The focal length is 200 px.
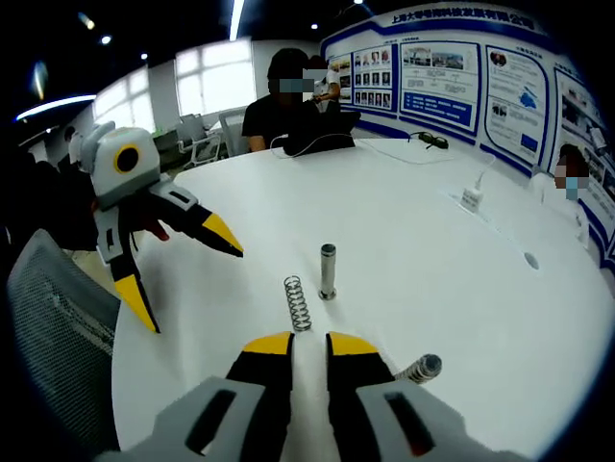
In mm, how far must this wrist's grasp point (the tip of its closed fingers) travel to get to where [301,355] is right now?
36

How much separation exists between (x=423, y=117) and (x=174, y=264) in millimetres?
2744

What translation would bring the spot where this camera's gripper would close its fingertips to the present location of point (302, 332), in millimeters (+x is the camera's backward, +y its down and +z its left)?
(-31, 17, 12)

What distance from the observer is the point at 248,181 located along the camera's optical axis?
40.7 centimetres

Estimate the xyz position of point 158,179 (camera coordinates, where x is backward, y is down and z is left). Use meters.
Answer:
(-0.163, -0.062, 0.162)

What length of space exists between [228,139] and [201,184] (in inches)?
29.54

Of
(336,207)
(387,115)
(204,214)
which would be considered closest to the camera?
(204,214)

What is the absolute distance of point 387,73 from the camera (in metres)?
2.018

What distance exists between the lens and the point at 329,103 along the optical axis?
1.896m

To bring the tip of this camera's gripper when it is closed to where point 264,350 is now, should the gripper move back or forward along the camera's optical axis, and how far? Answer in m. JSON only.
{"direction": "back", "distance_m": 0.048}

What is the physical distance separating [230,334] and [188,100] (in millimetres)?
4840

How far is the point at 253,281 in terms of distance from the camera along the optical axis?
7.86 inches

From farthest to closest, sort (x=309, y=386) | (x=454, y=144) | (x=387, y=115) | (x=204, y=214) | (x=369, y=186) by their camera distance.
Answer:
(x=387, y=115) → (x=454, y=144) → (x=369, y=186) → (x=204, y=214) → (x=309, y=386)

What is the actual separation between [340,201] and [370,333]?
0.219 meters

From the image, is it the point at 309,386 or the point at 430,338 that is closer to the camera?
the point at 309,386

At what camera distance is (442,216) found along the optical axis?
0.284m

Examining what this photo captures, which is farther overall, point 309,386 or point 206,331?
point 206,331

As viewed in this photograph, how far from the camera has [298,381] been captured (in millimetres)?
122

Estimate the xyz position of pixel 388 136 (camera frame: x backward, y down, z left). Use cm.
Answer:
(-264.2, -154.0, -117.4)

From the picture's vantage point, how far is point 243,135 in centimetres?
84.9

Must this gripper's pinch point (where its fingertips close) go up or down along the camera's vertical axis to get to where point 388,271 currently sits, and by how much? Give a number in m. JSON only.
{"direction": "up", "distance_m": 0.025}

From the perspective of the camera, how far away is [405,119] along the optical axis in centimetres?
219.7

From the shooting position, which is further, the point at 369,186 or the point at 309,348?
the point at 369,186

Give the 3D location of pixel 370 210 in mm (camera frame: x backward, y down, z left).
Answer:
(-298, -42, -90)

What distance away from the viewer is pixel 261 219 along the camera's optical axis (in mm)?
289

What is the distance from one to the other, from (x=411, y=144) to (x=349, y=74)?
3.359 metres

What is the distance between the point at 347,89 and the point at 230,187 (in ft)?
12.686
